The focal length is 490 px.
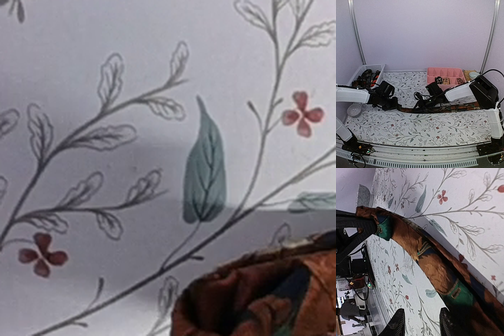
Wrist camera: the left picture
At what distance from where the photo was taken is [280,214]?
5.79 inches

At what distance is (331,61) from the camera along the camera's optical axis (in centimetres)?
14.8

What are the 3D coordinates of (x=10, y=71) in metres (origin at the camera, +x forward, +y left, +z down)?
(0.124, 0.042, -0.025)

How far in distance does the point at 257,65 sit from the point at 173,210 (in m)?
0.05

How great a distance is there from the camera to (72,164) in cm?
13.0

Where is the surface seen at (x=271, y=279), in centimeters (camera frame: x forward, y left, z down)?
(10.8, -2.3, 2.6)

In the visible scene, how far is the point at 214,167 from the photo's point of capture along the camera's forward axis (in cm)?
14.0

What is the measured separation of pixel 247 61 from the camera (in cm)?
14.1

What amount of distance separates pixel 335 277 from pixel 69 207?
0.08 m

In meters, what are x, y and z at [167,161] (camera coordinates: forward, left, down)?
(0.137, 0.000, -0.002)

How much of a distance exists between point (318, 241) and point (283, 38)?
65 millimetres

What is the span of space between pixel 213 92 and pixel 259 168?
0.087ft

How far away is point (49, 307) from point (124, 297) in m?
0.02

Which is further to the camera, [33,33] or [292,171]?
[292,171]

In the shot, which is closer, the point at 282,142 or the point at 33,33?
the point at 33,33

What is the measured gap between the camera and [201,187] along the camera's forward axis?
0.14 metres

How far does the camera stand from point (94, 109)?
13.1cm

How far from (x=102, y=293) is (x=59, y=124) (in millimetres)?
48

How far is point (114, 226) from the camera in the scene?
0.440 feet

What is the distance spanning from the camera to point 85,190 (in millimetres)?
132
